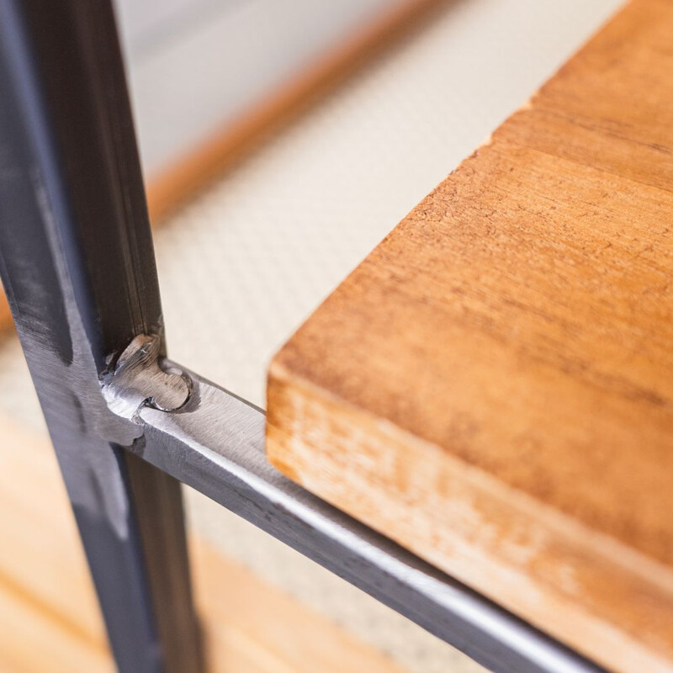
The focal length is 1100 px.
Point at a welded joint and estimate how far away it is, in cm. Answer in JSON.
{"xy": [145, 380], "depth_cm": 27.0}
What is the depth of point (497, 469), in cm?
19.8
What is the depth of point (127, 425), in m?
0.266
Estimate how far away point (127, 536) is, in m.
0.311
